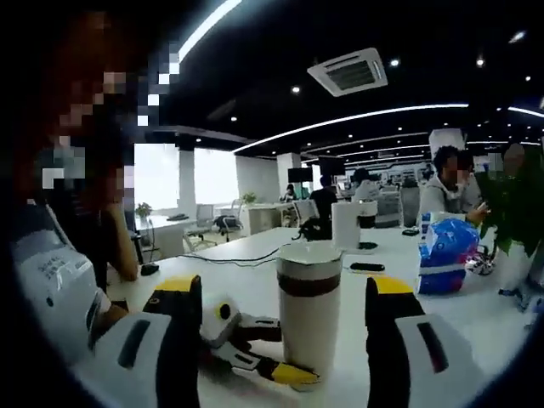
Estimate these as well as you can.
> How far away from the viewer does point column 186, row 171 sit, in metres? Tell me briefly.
It's 4.61 m away.
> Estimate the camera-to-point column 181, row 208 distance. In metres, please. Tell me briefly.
It's roughly 4.36 m from the lens.
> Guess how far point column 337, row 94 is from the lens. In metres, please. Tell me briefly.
Roughly 2.67 m from the viewpoint.
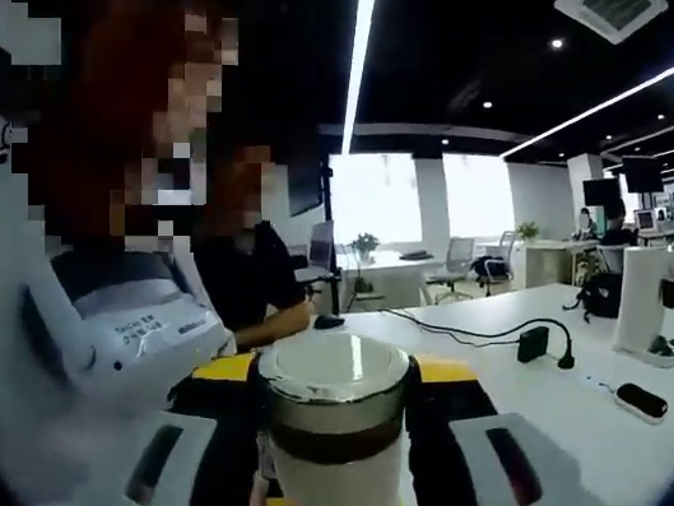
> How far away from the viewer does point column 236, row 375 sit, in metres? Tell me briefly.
It's 0.08 m away.
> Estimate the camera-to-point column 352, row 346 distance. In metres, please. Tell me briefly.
It's roughly 0.11 m from the lens.
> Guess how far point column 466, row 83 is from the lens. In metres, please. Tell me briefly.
Roughly 2.79 m from the viewpoint.
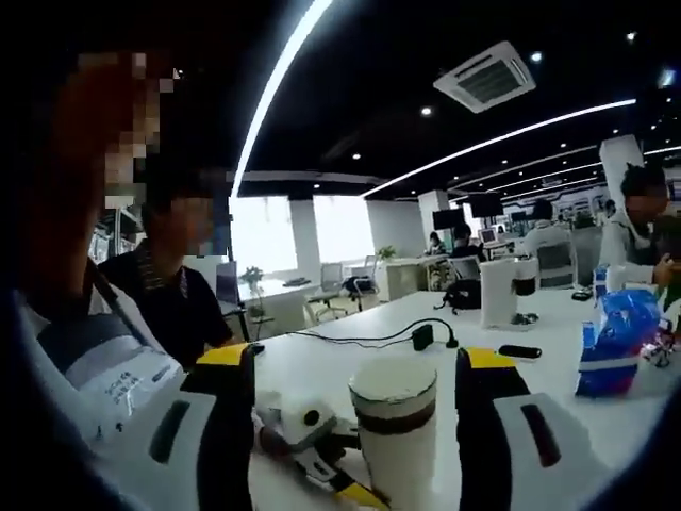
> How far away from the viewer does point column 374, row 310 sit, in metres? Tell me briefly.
It's 1.13 m away.
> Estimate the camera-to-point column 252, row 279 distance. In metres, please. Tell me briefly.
It's roughly 3.10 m from the lens.
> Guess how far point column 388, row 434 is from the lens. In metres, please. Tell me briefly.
Roughly 0.11 m from the viewpoint.
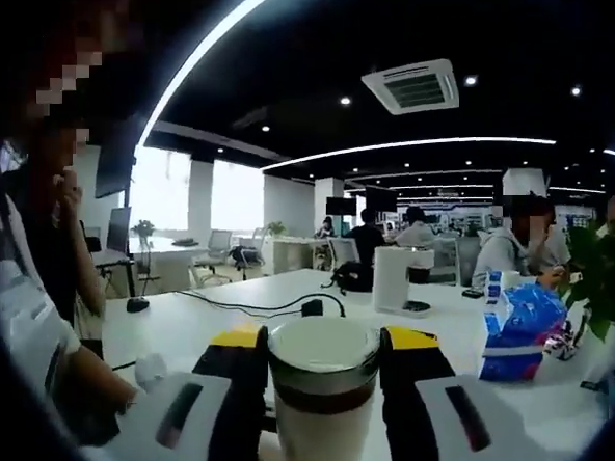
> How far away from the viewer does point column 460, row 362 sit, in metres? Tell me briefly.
It's 0.31 m away.
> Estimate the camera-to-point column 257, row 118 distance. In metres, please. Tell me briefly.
It's roughly 3.63 m from the lens.
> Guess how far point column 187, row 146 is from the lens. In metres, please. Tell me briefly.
Roughly 4.30 m from the viewpoint.
